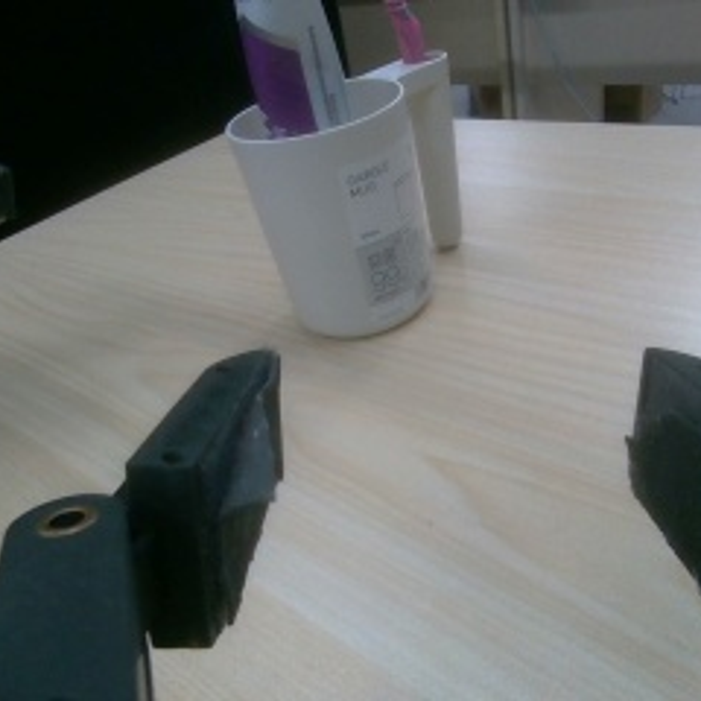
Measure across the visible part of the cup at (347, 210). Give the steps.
Actual size ≈ 6.9 cm
Endpoints: (265, 233), (420, 190)
Size in the image = √((420 - 265)² + (233 - 190)²) = 161 px
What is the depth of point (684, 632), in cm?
16.1
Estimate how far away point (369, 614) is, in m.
0.181
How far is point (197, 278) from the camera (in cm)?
37.5
